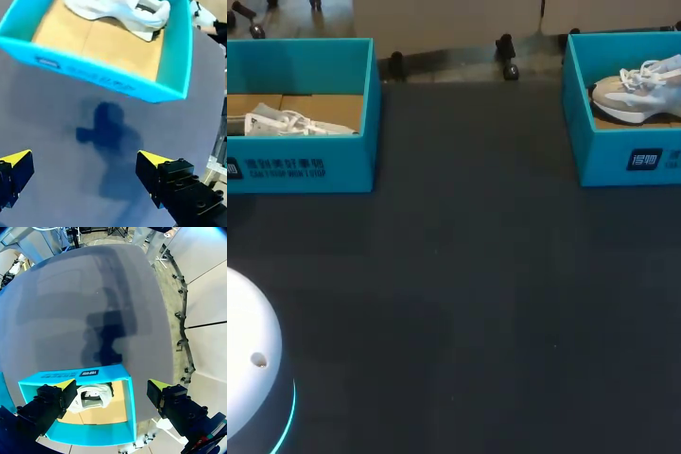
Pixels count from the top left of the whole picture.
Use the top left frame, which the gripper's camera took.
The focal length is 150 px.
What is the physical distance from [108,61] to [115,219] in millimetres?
462

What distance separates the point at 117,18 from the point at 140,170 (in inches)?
14.36

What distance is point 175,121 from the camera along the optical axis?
390 mm

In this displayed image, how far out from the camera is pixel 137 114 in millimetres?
367

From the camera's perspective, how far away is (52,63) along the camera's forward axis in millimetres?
250

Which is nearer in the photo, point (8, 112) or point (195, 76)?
point (8, 112)

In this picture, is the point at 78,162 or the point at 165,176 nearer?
the point at 165,176

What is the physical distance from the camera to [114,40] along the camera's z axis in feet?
1.133

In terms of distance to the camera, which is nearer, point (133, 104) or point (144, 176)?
point (144, 176)

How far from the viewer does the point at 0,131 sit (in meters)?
0.300

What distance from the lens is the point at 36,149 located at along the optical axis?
322 millimetres

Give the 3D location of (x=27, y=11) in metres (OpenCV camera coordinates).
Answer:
(-0.186, -0.233, 0.223)

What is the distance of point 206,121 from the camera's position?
16.40 inches

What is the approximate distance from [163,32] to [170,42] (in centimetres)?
7.5

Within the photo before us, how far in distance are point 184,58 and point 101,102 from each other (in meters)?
0.217

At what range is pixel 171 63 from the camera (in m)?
0.307

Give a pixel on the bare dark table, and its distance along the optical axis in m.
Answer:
(27, 117), 0.315 m

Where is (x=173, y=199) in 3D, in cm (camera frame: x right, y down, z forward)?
(3.3, 4.5, 6.2)
